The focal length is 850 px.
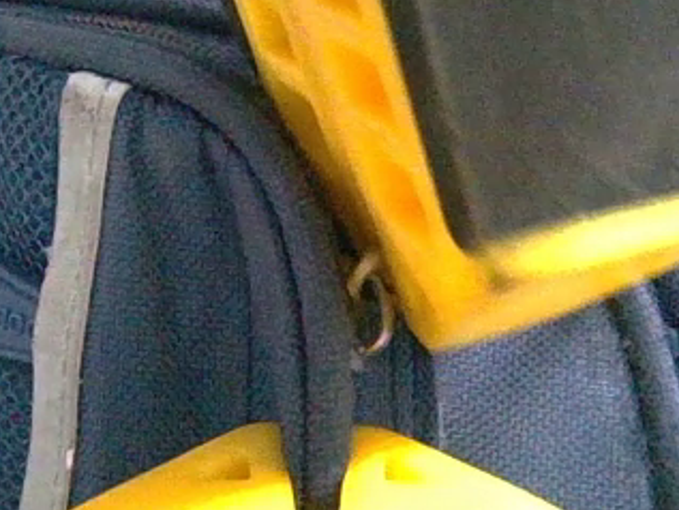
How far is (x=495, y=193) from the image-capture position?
0.058m

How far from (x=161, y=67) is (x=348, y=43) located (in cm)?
3.9

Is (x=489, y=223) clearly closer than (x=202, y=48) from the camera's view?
Yes

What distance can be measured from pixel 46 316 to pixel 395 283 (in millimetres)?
44

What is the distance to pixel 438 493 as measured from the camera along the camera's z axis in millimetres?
78

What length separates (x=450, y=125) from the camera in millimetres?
55

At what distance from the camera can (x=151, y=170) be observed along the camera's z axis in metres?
0.099

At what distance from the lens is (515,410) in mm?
100

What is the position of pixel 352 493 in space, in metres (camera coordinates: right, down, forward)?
(0.001, 0.021, 0.078)

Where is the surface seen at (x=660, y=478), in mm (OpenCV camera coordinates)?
(37, 26, 102)

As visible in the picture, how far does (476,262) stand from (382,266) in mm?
27

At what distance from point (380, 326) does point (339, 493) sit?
0.069ft

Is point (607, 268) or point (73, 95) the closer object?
point (607, 268)

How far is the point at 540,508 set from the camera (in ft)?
0.250

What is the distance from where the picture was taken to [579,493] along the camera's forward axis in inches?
3.96

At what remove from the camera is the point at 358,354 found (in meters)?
0.094

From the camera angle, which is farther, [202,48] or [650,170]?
[202,48]
